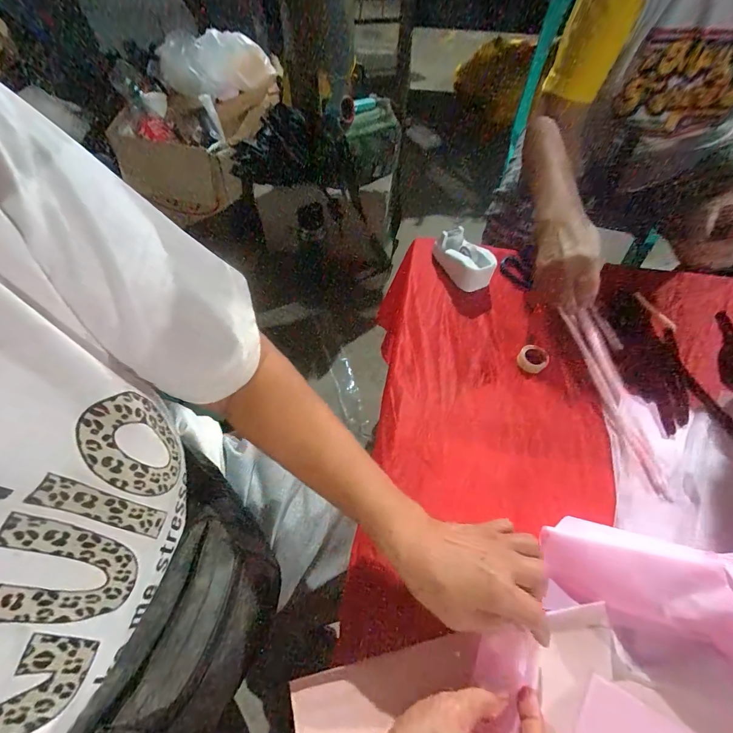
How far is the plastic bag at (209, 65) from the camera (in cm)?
106.6
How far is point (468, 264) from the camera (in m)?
0.528
